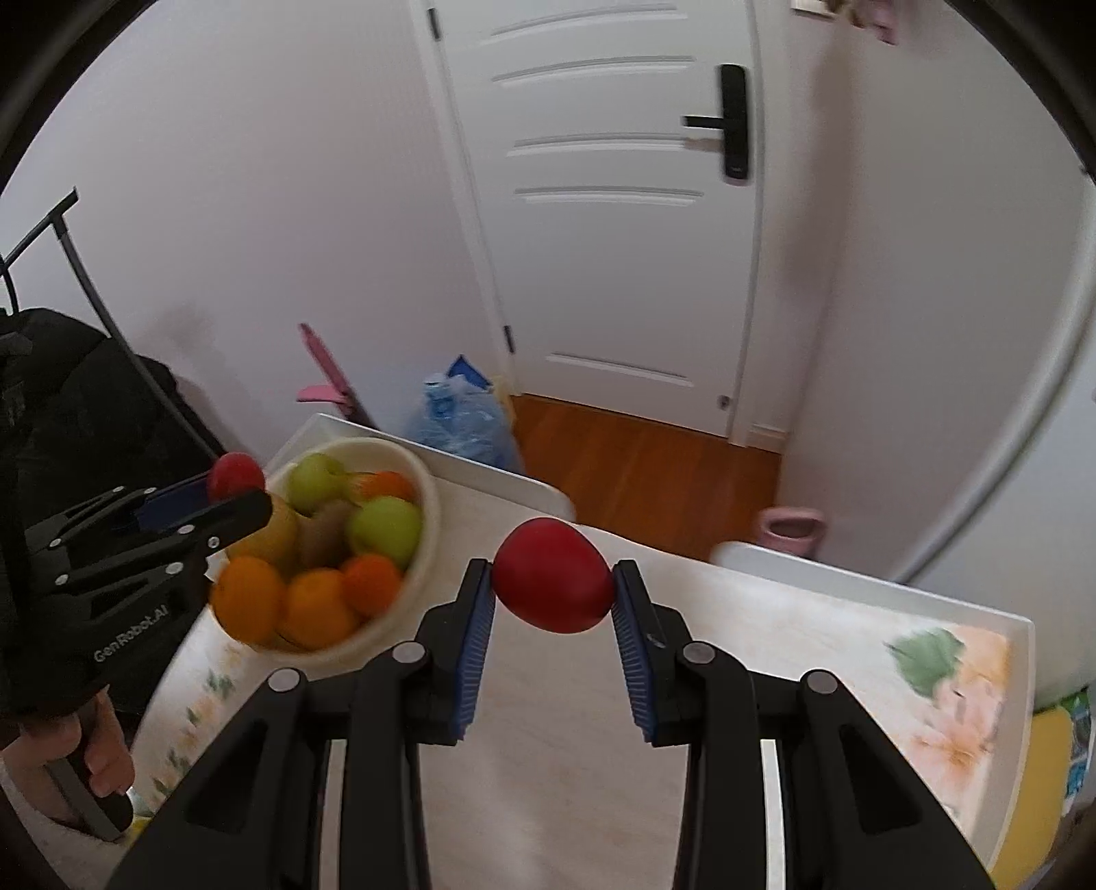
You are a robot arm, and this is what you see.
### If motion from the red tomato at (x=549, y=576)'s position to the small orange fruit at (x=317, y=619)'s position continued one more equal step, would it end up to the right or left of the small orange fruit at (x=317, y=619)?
left

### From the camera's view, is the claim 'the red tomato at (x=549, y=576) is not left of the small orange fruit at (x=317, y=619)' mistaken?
no

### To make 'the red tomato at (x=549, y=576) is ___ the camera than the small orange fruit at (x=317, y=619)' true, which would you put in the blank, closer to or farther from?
closer to

